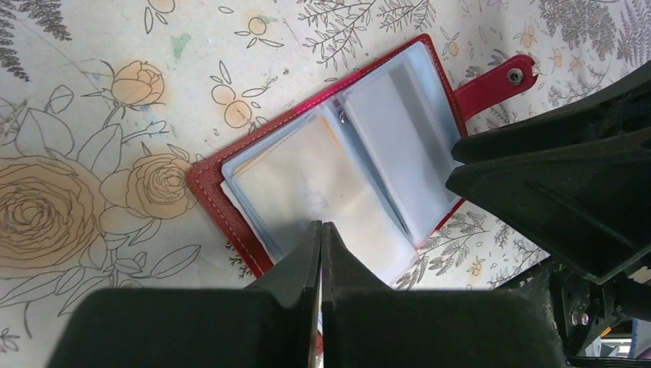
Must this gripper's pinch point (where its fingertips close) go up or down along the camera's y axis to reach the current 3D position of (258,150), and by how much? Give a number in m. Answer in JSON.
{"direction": "up", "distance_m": 0.035}

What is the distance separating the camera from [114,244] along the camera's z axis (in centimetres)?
12.1

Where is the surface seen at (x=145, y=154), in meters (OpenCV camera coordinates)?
(-0.070, -0.013, 0.126)

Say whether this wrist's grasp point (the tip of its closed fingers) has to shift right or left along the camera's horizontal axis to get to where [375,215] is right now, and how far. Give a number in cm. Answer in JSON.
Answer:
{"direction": "right", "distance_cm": 2.7}

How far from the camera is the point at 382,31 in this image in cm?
18.5

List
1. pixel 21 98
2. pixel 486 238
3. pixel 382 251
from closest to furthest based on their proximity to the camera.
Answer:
pixel 21 98
pixel 382 251
pixel 486 238

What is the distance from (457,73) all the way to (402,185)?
0.092m

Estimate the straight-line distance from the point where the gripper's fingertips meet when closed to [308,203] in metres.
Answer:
0.014

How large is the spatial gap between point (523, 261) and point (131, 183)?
0.264m

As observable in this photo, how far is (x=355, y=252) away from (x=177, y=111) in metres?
0.103

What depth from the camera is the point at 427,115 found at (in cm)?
19.1

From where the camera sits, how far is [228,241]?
0.465 feet

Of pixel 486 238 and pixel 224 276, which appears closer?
pixel 224 276

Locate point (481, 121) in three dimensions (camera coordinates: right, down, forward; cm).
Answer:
(10.7, -4.6, 22.7)

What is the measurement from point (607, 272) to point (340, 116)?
14.0 centimetres

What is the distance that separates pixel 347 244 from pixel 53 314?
11.7cm

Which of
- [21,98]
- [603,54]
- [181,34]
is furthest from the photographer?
[603,54]

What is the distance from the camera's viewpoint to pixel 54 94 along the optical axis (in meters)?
0.113

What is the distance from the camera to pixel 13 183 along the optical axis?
10.7cm

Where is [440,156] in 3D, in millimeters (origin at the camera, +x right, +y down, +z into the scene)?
(67, -19, 196)

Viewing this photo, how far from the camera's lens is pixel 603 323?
0.292 meters

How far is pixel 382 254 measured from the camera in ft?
0.567

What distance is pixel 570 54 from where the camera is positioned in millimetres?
290

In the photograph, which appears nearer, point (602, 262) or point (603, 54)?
point (602, 262)

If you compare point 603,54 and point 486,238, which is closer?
point 486,238

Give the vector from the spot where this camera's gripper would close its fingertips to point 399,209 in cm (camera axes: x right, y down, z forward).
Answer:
(4.1, -0.7, 3.0)

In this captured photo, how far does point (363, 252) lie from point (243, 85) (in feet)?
0.322
